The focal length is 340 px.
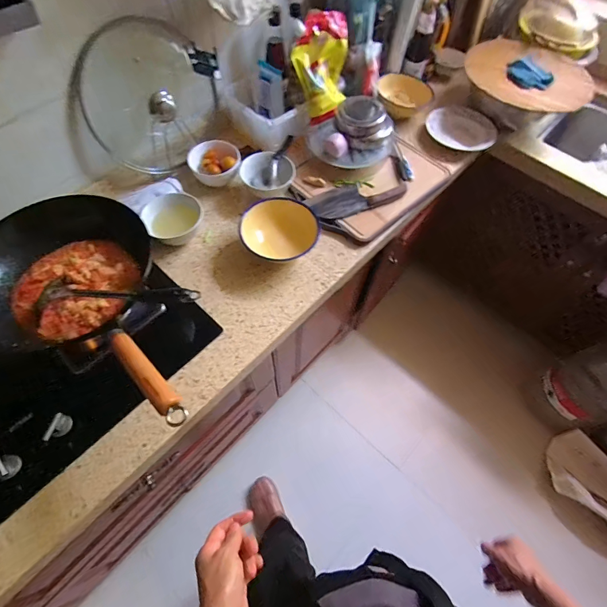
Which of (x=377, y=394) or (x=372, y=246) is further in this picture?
(x=377, y=394)

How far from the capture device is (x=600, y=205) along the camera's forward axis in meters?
0.909

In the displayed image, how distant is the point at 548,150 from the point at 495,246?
379mm

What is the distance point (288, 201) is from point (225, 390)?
0.425 m

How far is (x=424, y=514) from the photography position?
47.95 inches

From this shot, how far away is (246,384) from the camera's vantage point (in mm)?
924

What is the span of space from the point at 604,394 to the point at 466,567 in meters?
0.729

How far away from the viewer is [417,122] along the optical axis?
1.009m

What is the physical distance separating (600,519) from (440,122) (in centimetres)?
136.1

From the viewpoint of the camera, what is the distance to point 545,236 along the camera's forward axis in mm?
1094

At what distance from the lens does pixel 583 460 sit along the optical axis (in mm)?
1225

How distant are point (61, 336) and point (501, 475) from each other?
149.4 cm

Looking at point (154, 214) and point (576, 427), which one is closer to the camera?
point (154, 214)

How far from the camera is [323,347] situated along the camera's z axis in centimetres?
142.2

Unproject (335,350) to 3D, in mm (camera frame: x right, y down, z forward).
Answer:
(135, 200, 1451)

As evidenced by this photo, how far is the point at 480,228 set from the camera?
1267 millimetres

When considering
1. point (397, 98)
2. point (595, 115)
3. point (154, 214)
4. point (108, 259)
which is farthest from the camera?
point (595, 115)

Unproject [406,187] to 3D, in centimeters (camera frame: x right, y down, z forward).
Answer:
(25.9, -29.2, 86.4)

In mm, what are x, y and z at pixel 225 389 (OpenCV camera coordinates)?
(-149, 163, 653)

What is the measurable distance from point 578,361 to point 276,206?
1.222 m

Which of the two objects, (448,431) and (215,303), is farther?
(448,431)

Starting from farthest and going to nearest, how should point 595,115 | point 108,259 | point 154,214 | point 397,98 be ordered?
point 595,115, point 397,98, point 154,214, point 108,259

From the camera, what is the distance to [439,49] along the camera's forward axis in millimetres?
1058
